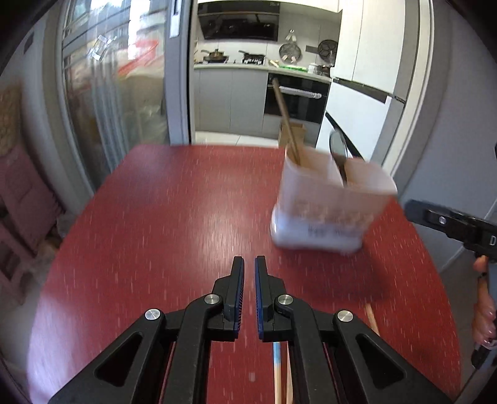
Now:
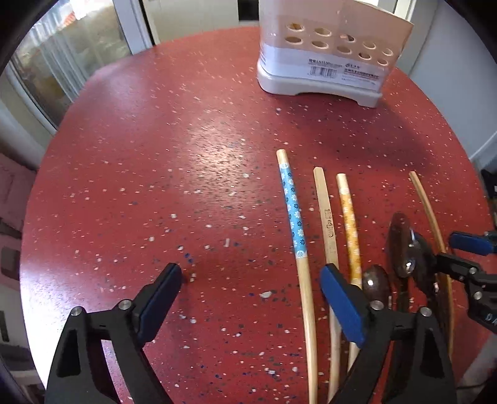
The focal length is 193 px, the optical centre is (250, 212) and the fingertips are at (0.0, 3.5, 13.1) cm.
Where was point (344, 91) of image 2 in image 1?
[330, 248]
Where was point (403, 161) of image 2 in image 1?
[365, 296]
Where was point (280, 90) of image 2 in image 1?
[286, 244]
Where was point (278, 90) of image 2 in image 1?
[285, 244]
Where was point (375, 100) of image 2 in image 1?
[354, 249]
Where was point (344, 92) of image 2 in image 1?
[331, 248]
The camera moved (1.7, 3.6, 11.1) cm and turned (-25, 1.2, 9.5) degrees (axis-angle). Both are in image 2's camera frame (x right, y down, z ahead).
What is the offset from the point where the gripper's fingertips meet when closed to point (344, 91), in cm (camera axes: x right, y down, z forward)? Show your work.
Same point in image 1: (330, 248)
Lens distortion: too large to triangulate
Depth ≈ 14.5 cm
Right of the camera ≈ 9.2 cm
Down from the camera ≈ -11.9 cm
Offset = (right, down, depth) - fingertips = (9.2, -11.9, 14.5) - (0.0, 3.5, 13.1) = (9.2, -15.4, 1.4) cm
Would closing now pinch that exact spot? no
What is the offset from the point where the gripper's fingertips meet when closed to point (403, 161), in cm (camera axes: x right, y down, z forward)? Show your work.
Same point in image 1: (365, 296)
Lens distortion: too large to triangulate
Depth ≈ 13.7 cm
Right of the camera ≈ 14.8 cm
Down from the camera ≈ -4.9 cm
Offset = (right, down, depth) - fingertips = (14.8, -4.9, 13.7) - (0.0, 3.5, 13.1) = (14.8, -8.4, 0.6) cm
Would closing now pinch that exact spot? no
